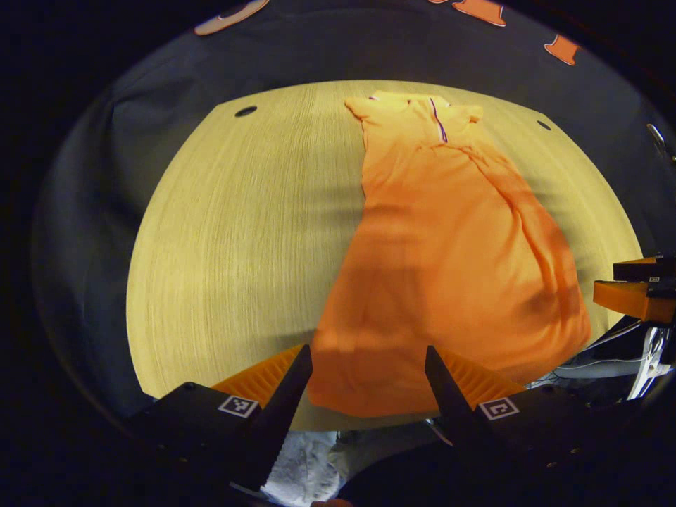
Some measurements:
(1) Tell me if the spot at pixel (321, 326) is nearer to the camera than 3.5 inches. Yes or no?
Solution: no
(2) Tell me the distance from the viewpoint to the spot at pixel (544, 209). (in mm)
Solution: 222
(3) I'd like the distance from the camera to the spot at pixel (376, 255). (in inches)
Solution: 9.4
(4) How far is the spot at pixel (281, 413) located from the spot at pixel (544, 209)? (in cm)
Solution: 39.7
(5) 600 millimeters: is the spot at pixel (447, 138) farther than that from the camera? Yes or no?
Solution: no
